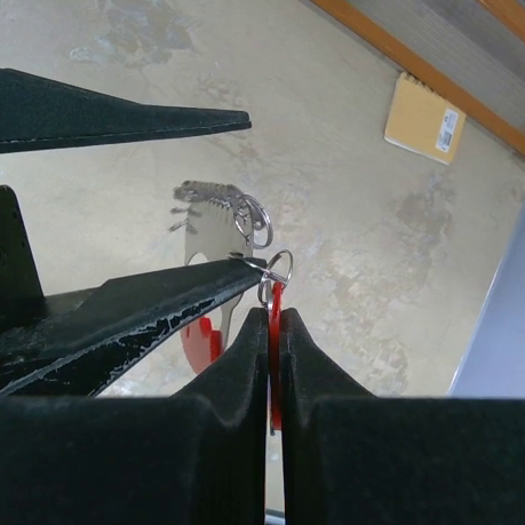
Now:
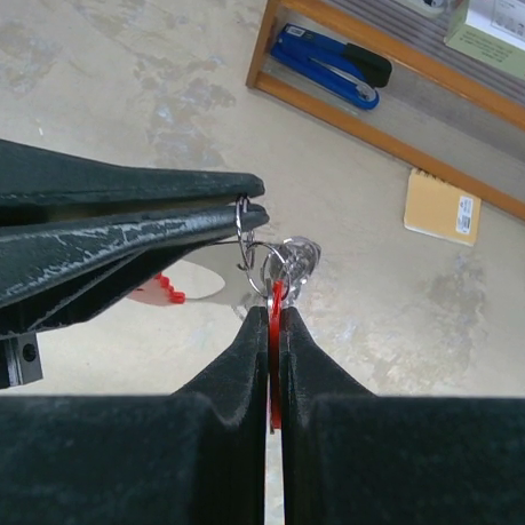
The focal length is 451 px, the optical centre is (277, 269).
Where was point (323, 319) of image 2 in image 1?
[290, 234]
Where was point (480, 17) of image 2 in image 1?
out of view
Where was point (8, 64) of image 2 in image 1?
out of view
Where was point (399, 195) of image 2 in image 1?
[384, 101]
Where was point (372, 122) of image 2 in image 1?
[365, 9]
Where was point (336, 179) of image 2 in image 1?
[319, 76]
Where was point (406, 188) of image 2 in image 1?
[392, 94]
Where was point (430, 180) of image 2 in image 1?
[418, 87]
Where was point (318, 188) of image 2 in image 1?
[298, 86]
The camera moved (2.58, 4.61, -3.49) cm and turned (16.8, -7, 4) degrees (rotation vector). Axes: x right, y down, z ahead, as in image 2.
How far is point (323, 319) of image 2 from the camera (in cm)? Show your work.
Same point in image 1: (290, 234)
Lens distortion: small
Without the rotation = (290, 234) rotated by (-16.8, 7, -4) degrees = (349, 365)
Disparity in y = 365 − 319 = 46 px
Pixels from centre = 365 − 269 = 96 px
Depth = (focal length × move down − pixels from centre × move ahead) / disparity = (451 × 4.61 − 96 × (-3.49)) / 46 = (2079.11 − (-335.04)) / 46 = 2414.15 / 46 = 52.5 cm
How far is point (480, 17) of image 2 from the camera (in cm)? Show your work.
Same point in image 1: out of view, so can't triangulate
Estimated depth ≈ 43.2 cm
